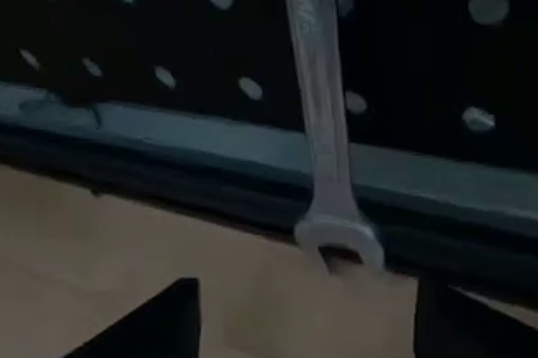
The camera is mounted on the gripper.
As shown by the wrist cam, the gripper reaches the silver wrench at pixel 316,87 in aim by moving up.
Measured along the approach axis, the fingertips are short of the silver wrench at pixel 316,87 by 3 cm.
